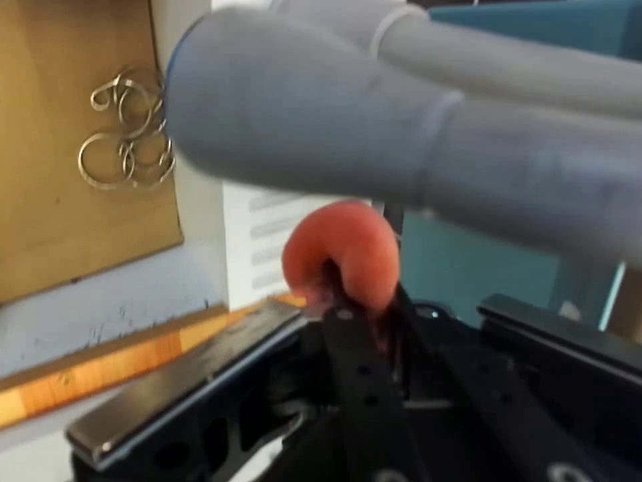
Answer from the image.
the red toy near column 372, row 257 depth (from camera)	141 mm
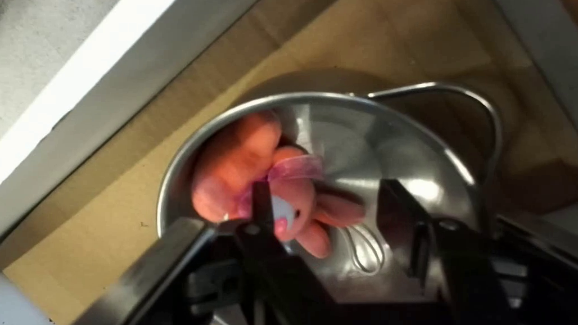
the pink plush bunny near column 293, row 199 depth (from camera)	178 mm
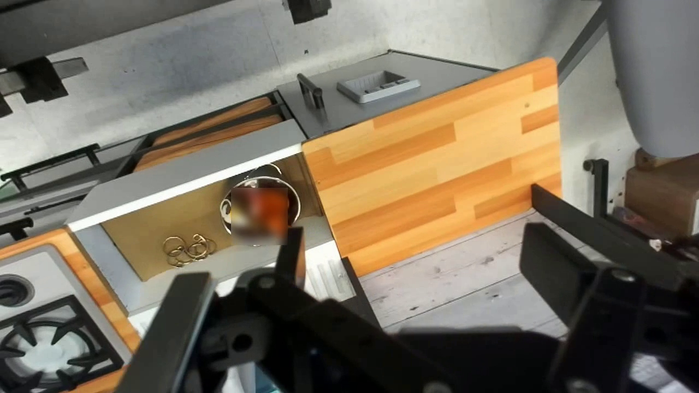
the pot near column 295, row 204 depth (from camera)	641 mm
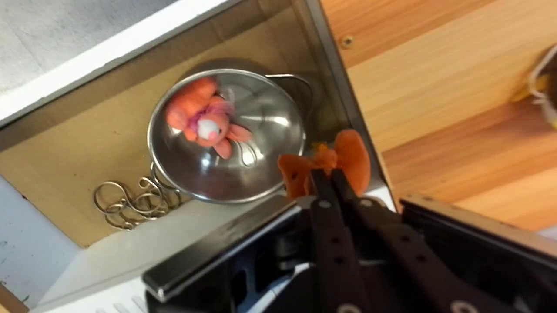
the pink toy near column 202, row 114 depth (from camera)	258 mm
